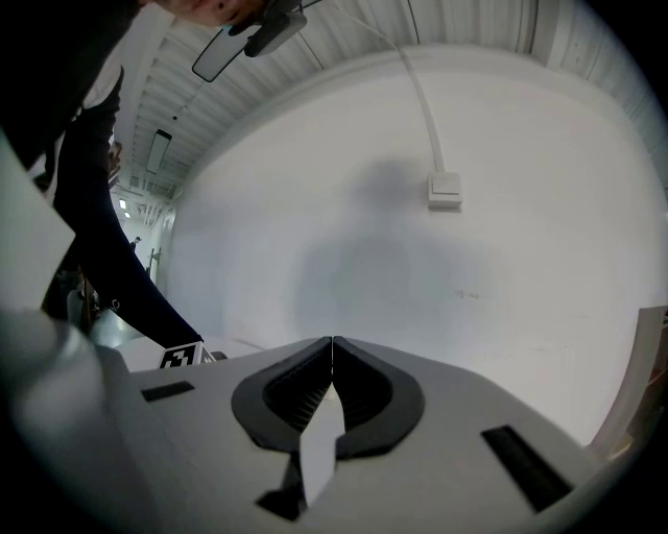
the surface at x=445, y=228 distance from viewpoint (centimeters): 36
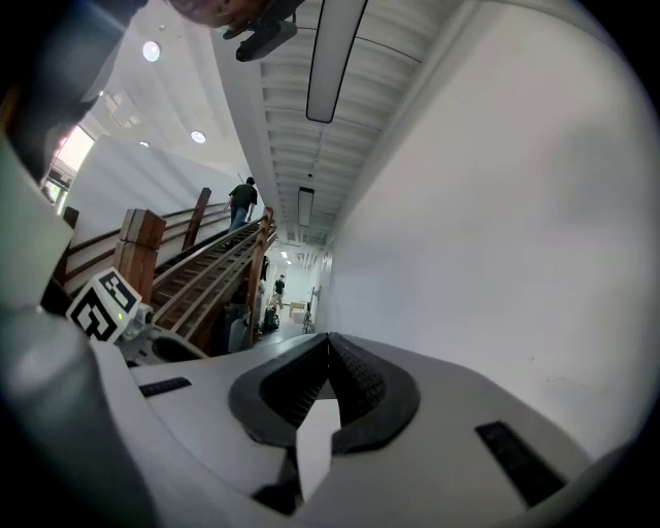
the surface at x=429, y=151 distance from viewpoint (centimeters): 58
